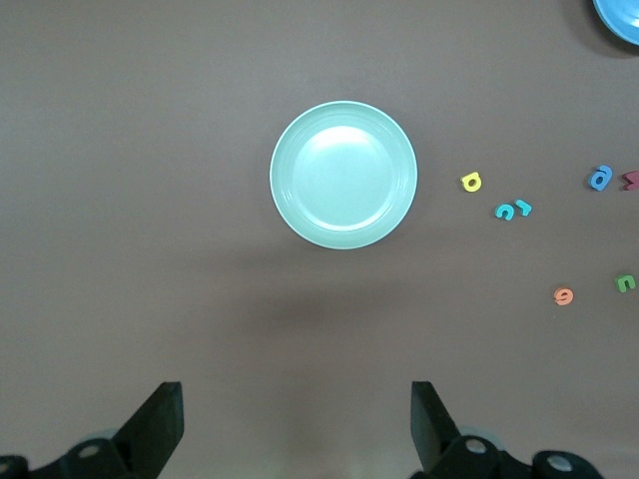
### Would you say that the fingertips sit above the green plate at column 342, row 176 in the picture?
No.

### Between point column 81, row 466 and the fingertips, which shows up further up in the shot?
The fingertips.

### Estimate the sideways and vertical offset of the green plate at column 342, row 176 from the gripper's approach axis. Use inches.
1.5 inches to the right, 4.8 inches up.

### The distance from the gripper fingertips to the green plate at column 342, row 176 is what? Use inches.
Roughly 16.0 inches.

